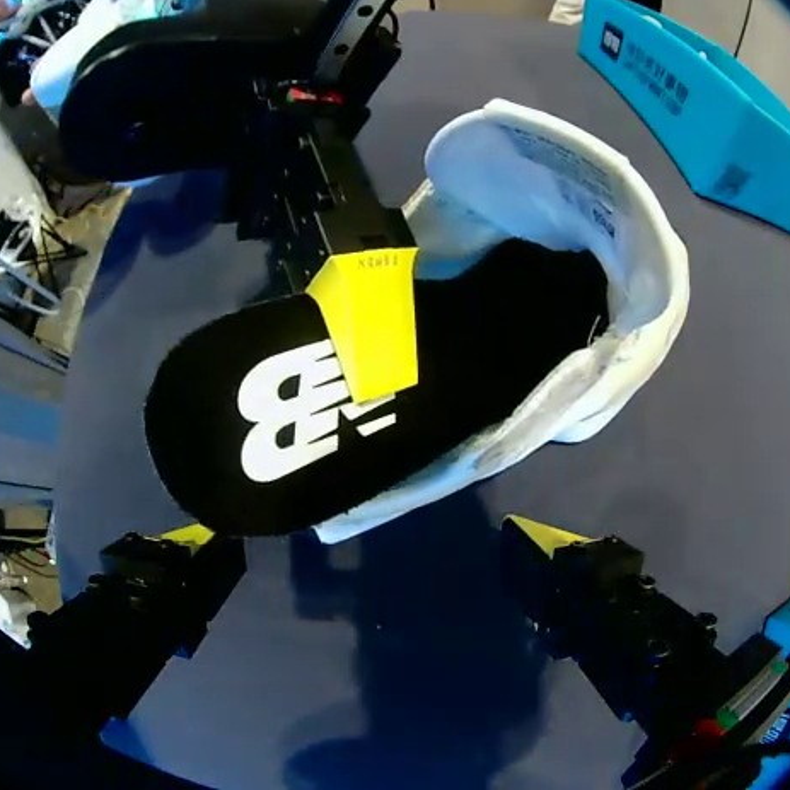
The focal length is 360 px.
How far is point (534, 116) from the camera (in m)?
0.05
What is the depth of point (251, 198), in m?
0.12
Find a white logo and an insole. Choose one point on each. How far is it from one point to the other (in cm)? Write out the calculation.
White logo: at (313, 413), depth ≈ 9.1 cm
Insole: at (260, 441), depth ≈ 8.5 cm
Difference in the image plane ≈ 1.4 cm
Depth difference = 9.1 − 8.5 = 0.6 cm
Total distance = √(difference in the image plane² + depth difference²) = √(1.4² + 0.6²) = 1.5 cm
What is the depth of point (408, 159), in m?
0.26
